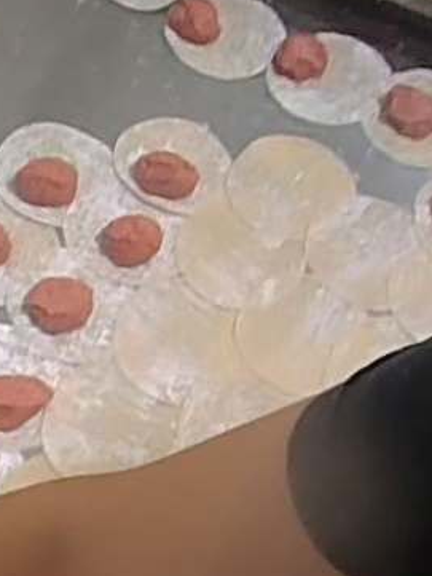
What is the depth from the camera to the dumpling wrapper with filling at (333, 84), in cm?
69.6
